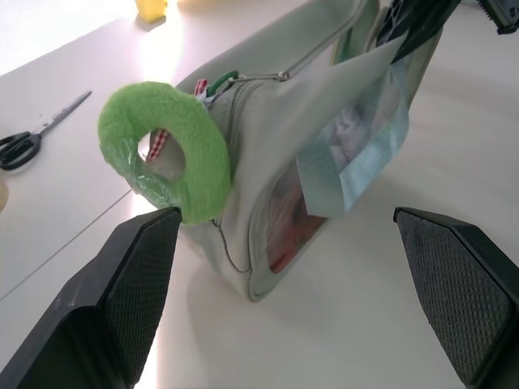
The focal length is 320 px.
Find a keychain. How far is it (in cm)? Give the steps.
Location: (203, 150)
Edge pixels: (114, 92), (225, 202)
Size in the image = sqrt((225 - 114)^2 + (202 - 92)^2) = 156 px
Actual size: about 8.0 cm
Distance from the camera = focal length * actual size / size in the image = 320 * 8.0 / 156 = 16.4 cm
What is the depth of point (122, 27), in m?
0.64
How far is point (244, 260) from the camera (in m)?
0.20
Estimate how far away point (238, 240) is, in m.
0.19
